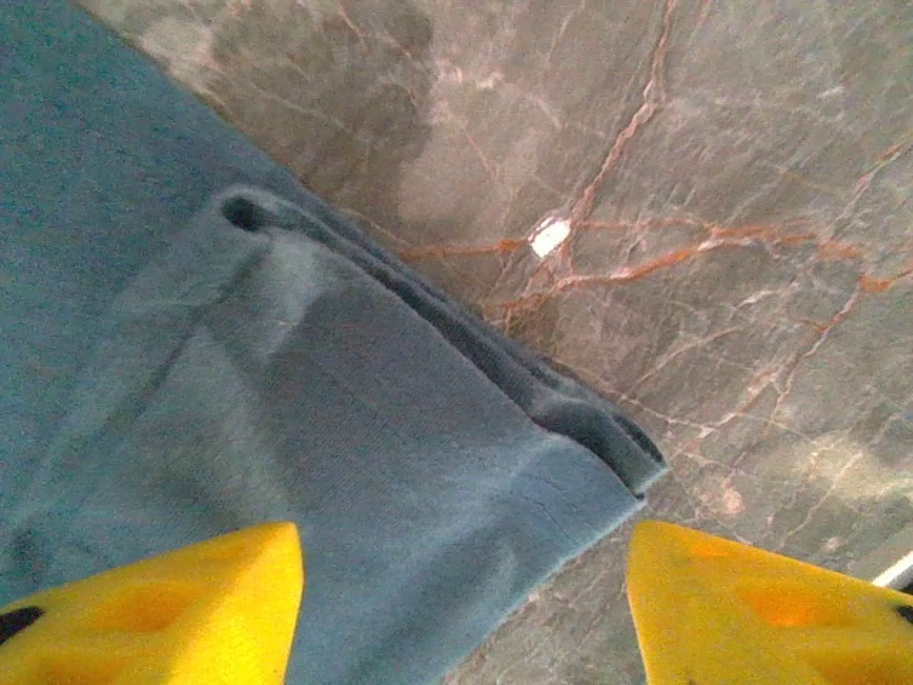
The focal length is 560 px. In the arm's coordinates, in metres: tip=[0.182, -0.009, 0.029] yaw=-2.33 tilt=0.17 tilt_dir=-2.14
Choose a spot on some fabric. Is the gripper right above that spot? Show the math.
Fabric: pixel (223, 364)
Spot straight below the gripper: (450, 489)
Error right in the picture: about -0.037 m
Error up in the picture: about 0.028 m
Picture right, in the arm's axes = (cos(yaw), sin(yaw)) = (cos(-2.33), sin(-2.33)) = (-0.688, -0.725)
Picture up, in the arm's axes = (-sin(yaw), cos(yaw)) = (0.725, -0.688)
Move = error right * picture right + error up * picture up = -0.037 * (-0.688, -0.725) + 0.028 * (0.725, -0.688) = (0.046, 0.008) m
Goal = tip + move = (0.182, -0.009) + (0.046, 0.008) = (0.228, -0.001) m
Length of the move = sqrt(0.046^2 + 0.008^2) = 0.047 m
Lined up (within 0.02 m)? 0.047 >= 0.02, so no
